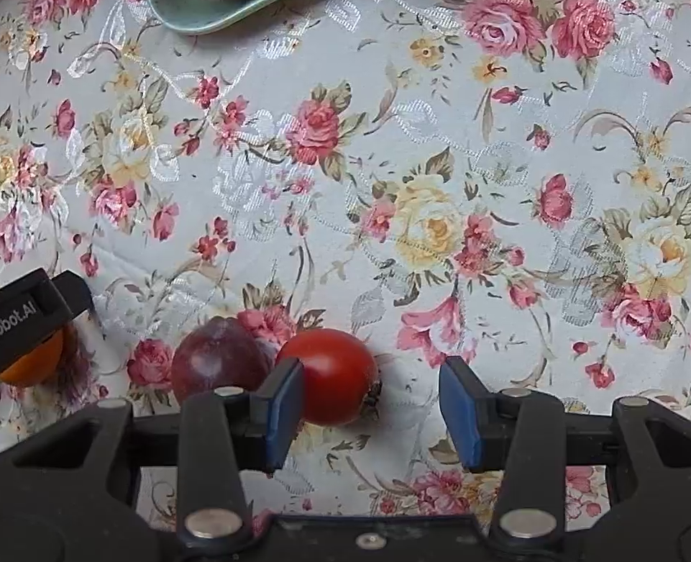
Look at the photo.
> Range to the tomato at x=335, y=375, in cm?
16.3
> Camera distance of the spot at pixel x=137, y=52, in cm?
19.7
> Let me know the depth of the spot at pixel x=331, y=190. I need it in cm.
18.6
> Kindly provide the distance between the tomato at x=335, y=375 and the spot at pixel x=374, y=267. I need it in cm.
4.2
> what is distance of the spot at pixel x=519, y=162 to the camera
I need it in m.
0.172
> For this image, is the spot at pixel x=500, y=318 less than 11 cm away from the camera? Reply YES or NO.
NO.
